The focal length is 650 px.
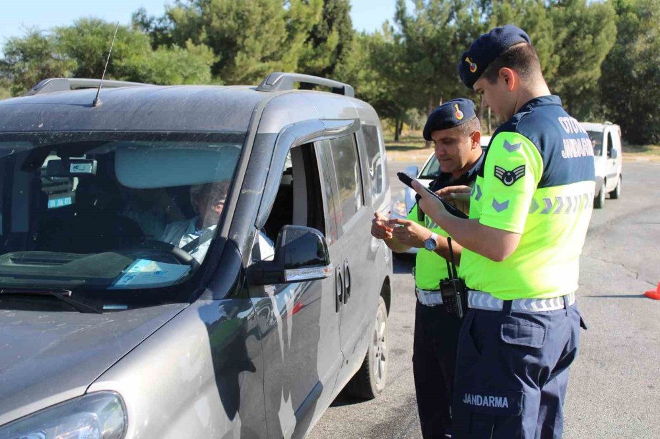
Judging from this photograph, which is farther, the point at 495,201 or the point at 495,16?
the point at 495,16

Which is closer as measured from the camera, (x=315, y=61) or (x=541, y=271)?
(x=541, y=271)

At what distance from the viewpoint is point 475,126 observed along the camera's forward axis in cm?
331

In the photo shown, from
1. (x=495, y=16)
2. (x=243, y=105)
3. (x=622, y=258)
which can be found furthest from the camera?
(x=495, y=16)

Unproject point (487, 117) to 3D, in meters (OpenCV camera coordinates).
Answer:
(12.09, -7.83, 50.22)

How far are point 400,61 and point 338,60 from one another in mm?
7388

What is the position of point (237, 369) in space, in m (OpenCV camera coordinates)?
(-0.31, 0.49, 2.15)

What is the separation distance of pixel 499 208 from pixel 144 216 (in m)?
1.37

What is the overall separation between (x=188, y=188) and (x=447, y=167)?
1367 millimetres

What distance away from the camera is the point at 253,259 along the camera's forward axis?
2434mm

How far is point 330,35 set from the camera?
39.7m

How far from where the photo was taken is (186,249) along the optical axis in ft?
8.08

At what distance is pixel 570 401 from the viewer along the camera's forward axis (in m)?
4.63

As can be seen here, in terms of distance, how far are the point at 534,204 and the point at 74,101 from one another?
2.14m

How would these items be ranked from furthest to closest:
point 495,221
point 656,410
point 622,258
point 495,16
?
point 495,16 > point 622,258 > point 656,410 > point 495,221

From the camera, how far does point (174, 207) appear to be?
2600 mm

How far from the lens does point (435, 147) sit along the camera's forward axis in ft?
11.1

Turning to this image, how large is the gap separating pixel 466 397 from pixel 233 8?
32418mm

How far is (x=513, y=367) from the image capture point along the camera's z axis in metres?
2.29

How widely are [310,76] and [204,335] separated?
2452 mm

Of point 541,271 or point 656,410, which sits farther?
point 656,410

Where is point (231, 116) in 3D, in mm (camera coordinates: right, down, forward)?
(-419, -442, 2799)

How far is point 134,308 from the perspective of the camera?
216cm
